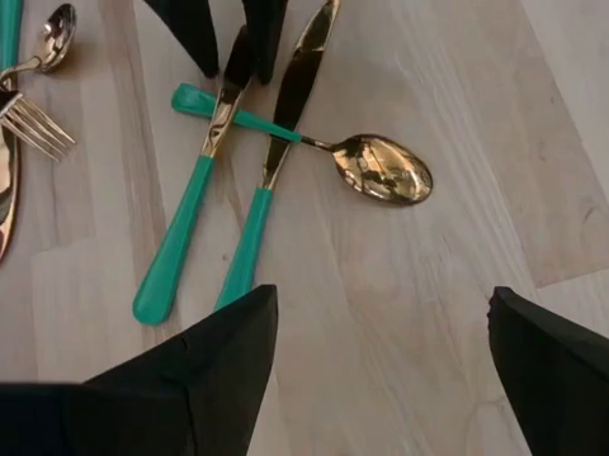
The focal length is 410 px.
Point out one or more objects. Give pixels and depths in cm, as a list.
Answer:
- teal-handled gold spoon (373, 165): 22.0 cm

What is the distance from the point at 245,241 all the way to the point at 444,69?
5.89 inches

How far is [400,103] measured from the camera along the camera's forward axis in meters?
0.230

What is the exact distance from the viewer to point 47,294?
26.5 cm

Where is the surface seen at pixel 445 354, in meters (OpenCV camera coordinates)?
(0.070, 0.062, 0.196)

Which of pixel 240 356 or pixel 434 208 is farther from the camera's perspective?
pixel 434 208

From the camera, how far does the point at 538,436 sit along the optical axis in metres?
0.077

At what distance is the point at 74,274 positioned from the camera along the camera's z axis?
0.863 feet

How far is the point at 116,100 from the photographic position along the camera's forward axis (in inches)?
11.16

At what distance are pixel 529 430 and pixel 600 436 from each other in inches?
0.87

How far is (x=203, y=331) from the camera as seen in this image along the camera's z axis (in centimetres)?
7.7

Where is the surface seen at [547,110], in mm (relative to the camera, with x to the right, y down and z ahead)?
(130, -63, 206)

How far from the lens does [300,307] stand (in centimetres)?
22.0

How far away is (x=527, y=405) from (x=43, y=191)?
0.301 meters

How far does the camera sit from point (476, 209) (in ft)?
0.675

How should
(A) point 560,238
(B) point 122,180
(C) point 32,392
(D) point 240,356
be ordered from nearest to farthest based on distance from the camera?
(C) point 32,392
(D) point 240,356
(A) point 560,238
(B) point 122,180

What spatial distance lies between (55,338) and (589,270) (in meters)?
0.298

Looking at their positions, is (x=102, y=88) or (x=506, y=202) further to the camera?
(x=102, y=88)
